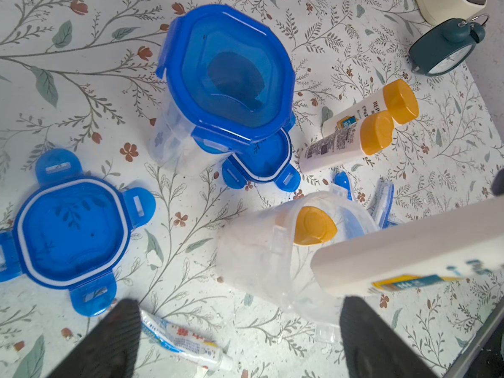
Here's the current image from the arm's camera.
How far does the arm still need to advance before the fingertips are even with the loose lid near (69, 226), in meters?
I'd say 0.122 meters.
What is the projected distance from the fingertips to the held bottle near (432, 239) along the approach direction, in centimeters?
Approx. 2.6 centimeters.
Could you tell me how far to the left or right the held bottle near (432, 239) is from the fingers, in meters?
My estimate is 0.076 meters right.
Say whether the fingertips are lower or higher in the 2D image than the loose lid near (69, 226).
In the 2D image, the fingertips appear lower than the loose lid near (69, 226).
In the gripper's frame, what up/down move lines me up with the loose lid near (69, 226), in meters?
You'd move 0.070 meters down.
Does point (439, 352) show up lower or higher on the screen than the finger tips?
Point (439, 352) is lower in the photo.
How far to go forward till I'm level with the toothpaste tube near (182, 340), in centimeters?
It's 8.8 centimeters.
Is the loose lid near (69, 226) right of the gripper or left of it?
Confirmed: left.
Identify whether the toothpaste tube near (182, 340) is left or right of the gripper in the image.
It's left for the toothpaste tube near (182, 340).
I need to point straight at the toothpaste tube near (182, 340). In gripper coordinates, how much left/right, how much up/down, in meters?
You'd move 0.057 meters left and 0.160 meters down.
